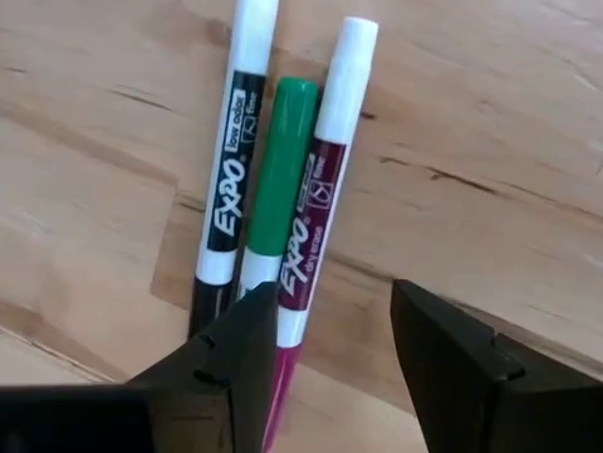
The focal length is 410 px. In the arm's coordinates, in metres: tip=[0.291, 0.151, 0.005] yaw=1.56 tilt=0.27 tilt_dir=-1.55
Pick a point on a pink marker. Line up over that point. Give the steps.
Pink marker: at (349, 67)
Where the gripper would land: (346, 278)
Offset right in the image ≈ -0.001 m
Offset up in the image ≈ 0.057 m
Image right, in the arm's axes = (cos(yaw), sin(yaw)) = (cos(1.56), sin(1.56)) = (0.011, 1.000)
Image up, in the arm's axes = (-sin(yaw), cos(yaw)) = (-1.000, 0.011)
Move = offset right × image right + offset up × image up = -0.001 × (0.011, 1.000) + 0.057 × (-1.000, 0.011) = (-0.057, 0.000) m
Goal = tip + move = (0.291, 0.151) + (-0.057, 0.000) = (0.234, 0.151) m
Length of the move = √((-0.057)² + 0.000²) = 0.057 m
Lined up before moving (within 0.02 m)? 0.057 ≥ 0.02, so no
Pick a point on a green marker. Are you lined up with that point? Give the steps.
Green marker: at (297, 89)
Where the gripper would land: (346, 278)
Offset right in the image ≈ -0.014 m
Offset up in the image ≈ 0.052 m
Image right, in the arm's axes = (cos(yaw), sin(yaw)) = (cos(1.56), sin(1.56)) = (0.011, 1.000)
Image up, in the arm's axes = (-sin(yaw), cos(yaw)) = (-1.000, 0.011)
Move = offset right × image right + offset up × image up = -0.014 × (0.011, 1.000) + 0.052 × (-1.000, 0.011) = (-0.052, -0.013) m
Goal = tip + move = (0.291, 0.151) + (-0.052, -0.013) = (0.239, 0.138) m
Length of the move = √((-0.052)² + (-0.013)²) = 0.054 m
Lined up (within 0.02 m)? 0.054 ≥ 0.02, so no
